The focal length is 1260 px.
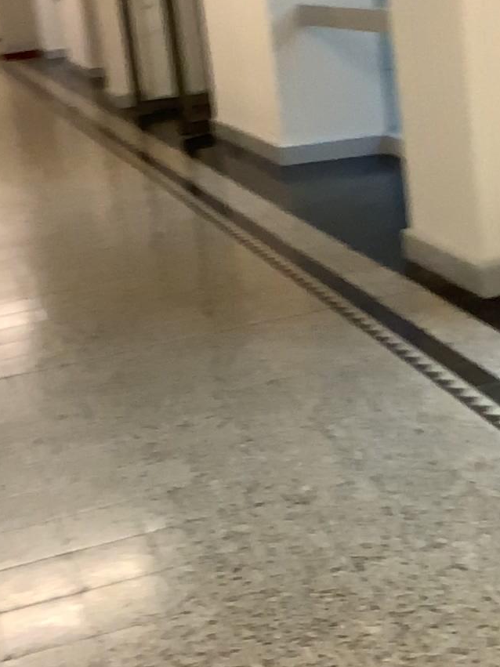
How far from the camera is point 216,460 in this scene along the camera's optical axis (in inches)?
141

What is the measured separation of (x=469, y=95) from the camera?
14.8ft

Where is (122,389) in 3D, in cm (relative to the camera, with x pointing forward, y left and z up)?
(420, 42, -18)

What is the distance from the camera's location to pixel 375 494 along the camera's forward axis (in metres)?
3.27

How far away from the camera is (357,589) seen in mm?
2842

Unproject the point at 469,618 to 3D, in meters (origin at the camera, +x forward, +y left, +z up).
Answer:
(2.68, -0.45, -0.58)

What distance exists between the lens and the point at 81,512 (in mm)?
3368

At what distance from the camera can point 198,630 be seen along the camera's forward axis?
276 centimetres

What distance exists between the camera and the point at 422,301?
472 centimetres

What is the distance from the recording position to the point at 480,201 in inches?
184

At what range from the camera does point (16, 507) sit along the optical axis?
3.45 metres
